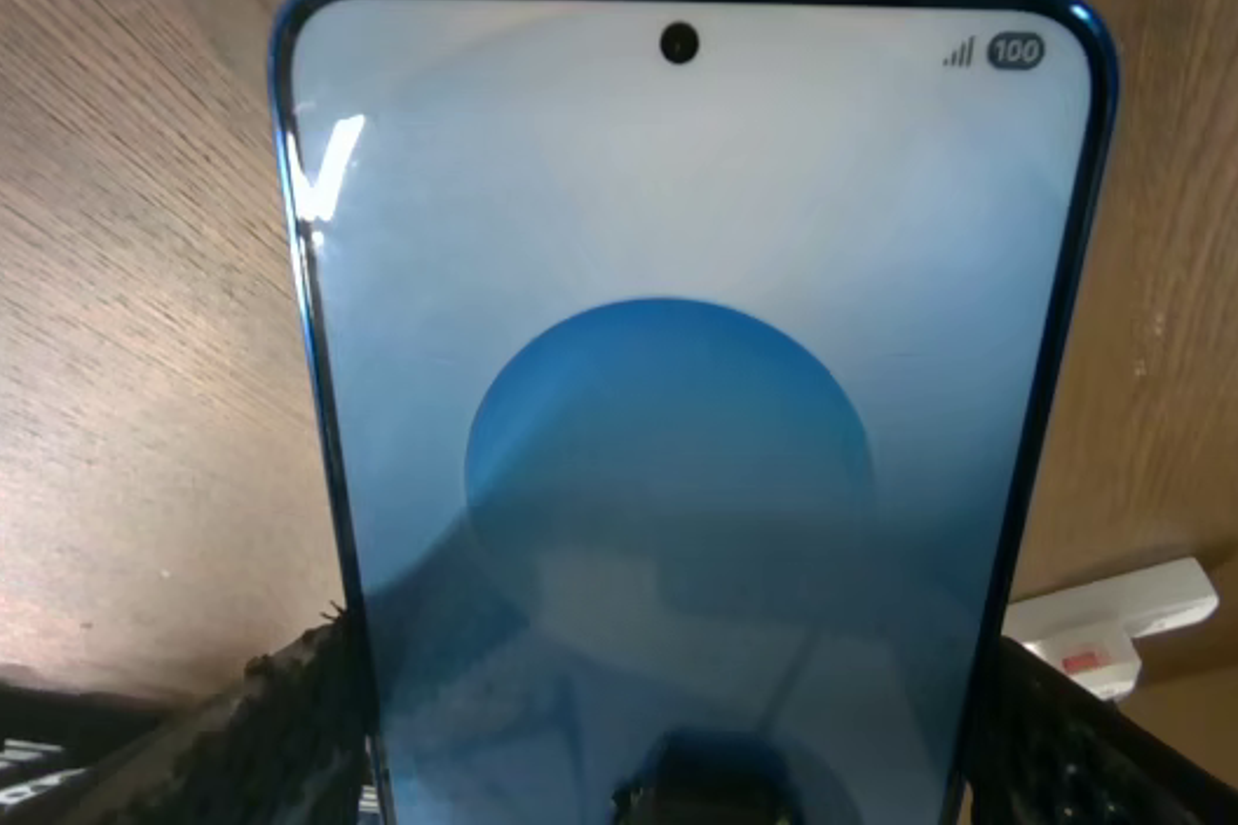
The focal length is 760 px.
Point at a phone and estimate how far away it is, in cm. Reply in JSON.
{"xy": [692, 212], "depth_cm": 6.3}
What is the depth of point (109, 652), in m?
0.322
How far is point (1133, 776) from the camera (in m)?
0.063
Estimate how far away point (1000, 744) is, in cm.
8.6
